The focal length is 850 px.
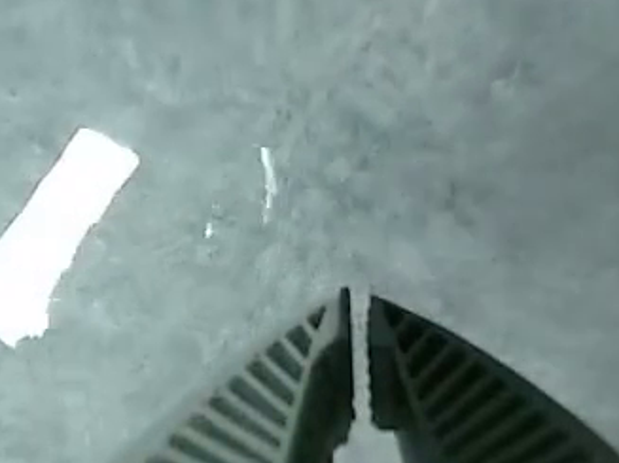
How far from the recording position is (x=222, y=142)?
0.171 m

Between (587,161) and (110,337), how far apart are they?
10.4 centimetres

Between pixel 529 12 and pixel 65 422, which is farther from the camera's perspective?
pixel 65 422

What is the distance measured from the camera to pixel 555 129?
0.552 feet

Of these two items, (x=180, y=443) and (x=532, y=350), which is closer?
(x=180, y=443)

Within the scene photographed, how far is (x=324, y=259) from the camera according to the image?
0.177 metres

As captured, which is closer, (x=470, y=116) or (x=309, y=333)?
(x=309, y=333)

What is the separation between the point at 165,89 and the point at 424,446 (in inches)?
3.81

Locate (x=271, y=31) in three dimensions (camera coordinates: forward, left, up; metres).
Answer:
(0.165, 0.007, 0.039)

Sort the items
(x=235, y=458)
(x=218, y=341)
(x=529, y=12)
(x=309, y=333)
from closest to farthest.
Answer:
(x=235, y=458)
(x=309, y=333)
(x=529, y=12)
(x=218, y=341)

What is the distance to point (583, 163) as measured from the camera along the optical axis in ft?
0.557

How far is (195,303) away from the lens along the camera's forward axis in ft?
0.592

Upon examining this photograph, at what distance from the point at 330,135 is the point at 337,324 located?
0.190 feet

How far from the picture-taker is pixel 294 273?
0.178m

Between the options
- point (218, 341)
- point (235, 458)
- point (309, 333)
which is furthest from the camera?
point (218, 341)

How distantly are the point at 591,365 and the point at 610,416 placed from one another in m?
0.013

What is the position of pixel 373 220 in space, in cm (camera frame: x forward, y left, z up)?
(17.4, -1.3, 0.2)

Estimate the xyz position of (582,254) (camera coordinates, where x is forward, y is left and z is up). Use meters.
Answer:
(0.175, -0.057, -0.005)

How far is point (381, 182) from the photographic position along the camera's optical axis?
17.2 centimetres

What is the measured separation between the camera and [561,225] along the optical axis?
0.173m

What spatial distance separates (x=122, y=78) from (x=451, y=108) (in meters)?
0.064

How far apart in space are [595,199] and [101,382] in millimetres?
109

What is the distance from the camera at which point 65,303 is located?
7.13 inches
